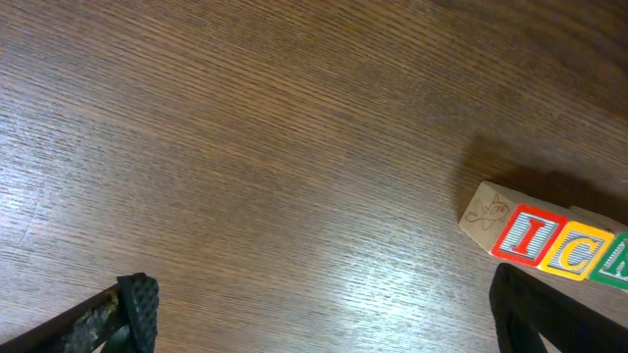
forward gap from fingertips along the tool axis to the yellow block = 5.8 centimetres.
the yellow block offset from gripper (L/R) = Right by 13.6 centimetres.
